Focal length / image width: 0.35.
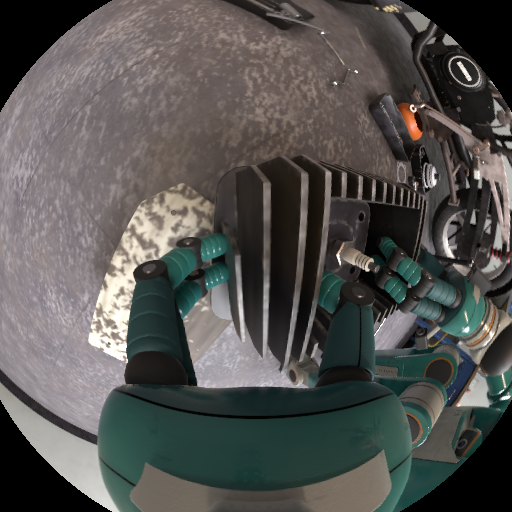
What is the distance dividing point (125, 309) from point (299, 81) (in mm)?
502

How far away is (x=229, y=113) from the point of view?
0.23 metres

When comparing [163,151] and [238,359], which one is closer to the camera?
[163,151]

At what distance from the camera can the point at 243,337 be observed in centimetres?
11.4

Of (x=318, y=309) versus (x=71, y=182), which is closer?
(x=318, y=309)

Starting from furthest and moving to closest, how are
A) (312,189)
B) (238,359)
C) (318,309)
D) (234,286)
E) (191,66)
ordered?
(238,359), (191,66), (318,309), (234,286), (312,189)

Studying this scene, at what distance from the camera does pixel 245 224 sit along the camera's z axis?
106mm

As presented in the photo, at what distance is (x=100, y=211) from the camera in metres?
0.21

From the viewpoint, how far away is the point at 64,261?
20.4 centimetres

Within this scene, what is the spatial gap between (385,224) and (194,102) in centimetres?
32.8

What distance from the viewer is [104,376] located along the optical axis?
0.31 metres

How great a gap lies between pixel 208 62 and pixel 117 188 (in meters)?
0.28

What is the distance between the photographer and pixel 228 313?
0.16 meters

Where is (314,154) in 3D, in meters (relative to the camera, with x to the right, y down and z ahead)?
(0.118, -0.205, 0.303)

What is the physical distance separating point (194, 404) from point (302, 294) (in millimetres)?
82

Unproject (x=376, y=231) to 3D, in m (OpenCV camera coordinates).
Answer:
(0.126, -0.026, 0.154)

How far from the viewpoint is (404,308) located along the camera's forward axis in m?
0.11

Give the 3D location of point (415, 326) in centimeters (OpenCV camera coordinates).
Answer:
(180.8, 79.9, 130.9)

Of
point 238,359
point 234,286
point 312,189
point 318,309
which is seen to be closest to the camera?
point 312,189

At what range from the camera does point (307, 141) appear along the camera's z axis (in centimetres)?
28.9

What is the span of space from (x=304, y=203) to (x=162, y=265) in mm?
69

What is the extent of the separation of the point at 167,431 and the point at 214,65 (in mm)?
413

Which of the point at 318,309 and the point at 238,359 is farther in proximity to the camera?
the point at 238,359
